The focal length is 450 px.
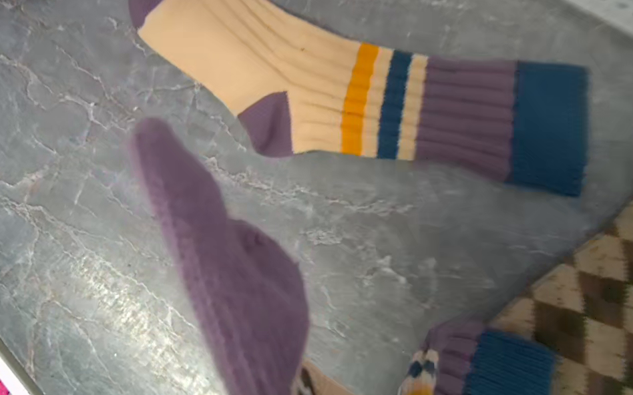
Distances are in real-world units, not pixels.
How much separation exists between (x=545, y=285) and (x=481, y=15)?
6.35 inches

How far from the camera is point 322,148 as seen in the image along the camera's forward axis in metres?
0.29

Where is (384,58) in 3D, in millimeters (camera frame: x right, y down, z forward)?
(44, -88, 298)

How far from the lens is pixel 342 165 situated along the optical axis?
29.3 centimetres

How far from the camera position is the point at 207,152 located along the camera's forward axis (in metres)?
0.30

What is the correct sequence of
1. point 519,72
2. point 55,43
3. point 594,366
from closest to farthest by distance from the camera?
point 594,366 → point 519,72 → point 55,43

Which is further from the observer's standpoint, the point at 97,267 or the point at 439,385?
the point at 97,267

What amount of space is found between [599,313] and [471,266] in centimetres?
6.6

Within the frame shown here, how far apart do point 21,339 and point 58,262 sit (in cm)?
5.0

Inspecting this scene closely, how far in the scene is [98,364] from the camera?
0.28 metres

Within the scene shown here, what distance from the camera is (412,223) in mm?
286

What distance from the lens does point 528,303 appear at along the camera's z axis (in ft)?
0.90

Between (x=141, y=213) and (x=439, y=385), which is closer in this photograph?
(x=439, y=385)

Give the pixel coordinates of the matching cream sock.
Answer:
(230, 266)

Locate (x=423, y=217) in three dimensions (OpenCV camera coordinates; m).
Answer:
(0.064, 0.009, 0.286)

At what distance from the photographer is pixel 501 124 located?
289mm

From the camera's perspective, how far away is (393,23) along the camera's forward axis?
0.30 meters

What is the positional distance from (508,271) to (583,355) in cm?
5.0
